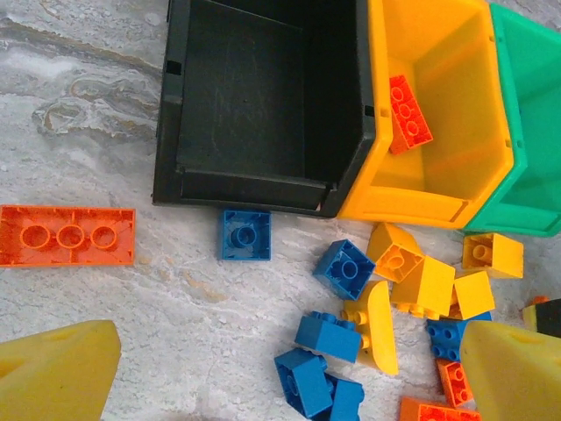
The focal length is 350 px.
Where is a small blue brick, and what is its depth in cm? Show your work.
Position in the image: (244, 232)
Edge pixels: (219, 235), (270, 235)
Size in pixels = 270 - 219 = 51 px
Real size ≈ 3.4 cm
Distance from the camera = focal length * real size / size in pixels = 350 * 3.4 / 51 = 23.3 cm
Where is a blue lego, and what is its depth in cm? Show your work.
Position in the image: (344, 269)
Edge pixels: (324, 253), (364, 285)
Size in pixels = sqrt((364 - 324)^2 + (285 - 253)^2) = 51 px
Real size ≈ 3.6 cm
Distance from the camera = focal length * real size / size in pixels = 350 * 3.6 / 51 = 24.7 cm
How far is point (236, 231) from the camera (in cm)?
22.4
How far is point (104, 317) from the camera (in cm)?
20.1
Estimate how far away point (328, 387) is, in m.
0.21
